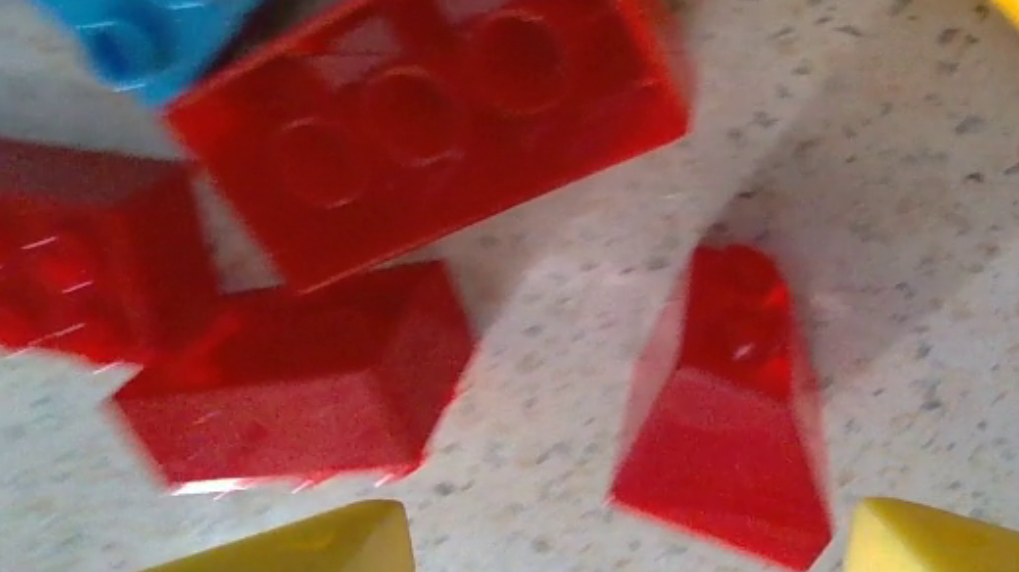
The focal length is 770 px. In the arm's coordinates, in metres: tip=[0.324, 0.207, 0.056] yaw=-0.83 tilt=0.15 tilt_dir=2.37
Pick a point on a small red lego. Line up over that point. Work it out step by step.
Small red lego: pixel (724, 416)
Where the gripper would land: (642, 457)
Gap right in the picture ≈ 0.010 m
Gap up in the picture ≈ 0.008 m
Picture right, in the arm's axes = (cos(yaw), sin(yaw)) = (cos(-0.83), sin(-0.83)) = (0.675, -0.738)
Picture up, in the arm's axes = (-sin(yaw), cos(yaw)) = (0.738, 0.675)
Move = gap right · picture right + gap up · picture up = 0.010 · (0.675, -0.738) + 0.008 · (0.738, 0.675) = (0.013, -0.002) m
New position = tip + move = (0.324, 0.207) + (0.013, -0.002) = (0.337, 0.205) m
Length of the move = √(0.013² + (-0.002)²) = 0.013 m
Lined up before the move (within 0.02 m)? 0.013 < 0.02, so yes
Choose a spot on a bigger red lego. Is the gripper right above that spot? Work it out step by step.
Bigger red lego: pixel (100, 275)
Where the gripper would land: (642, 457)
Gap right in the picture ≈ -0.089 m
Gap up in the picture ≈ 0.017 m
Picture right, in the arm's axes = (cos(yaw), sin(yaw)) = (cos(-0.83), sin(-0.83)) = (0.675, -0.738)
Picture up, in the arm's axes = (-sin(yaw), cos(yaw)) = (0.738, 0.675)
Move = gap right · picture right + gap up · picture up = -0.089 · (0.675, -0.738) + 0.017 · (0.738, 0.675) = (-0.048, 0.077) m
New position = tip + move = (0.324, 0.207) + (-0.048, 0.077) = (0.276, 0.284) m
Length of the move = √((-0.048)² + 0.077²) = 0.091 m
Lined up (within 0.02 m)? 0.091 ≥ 0.02, so no
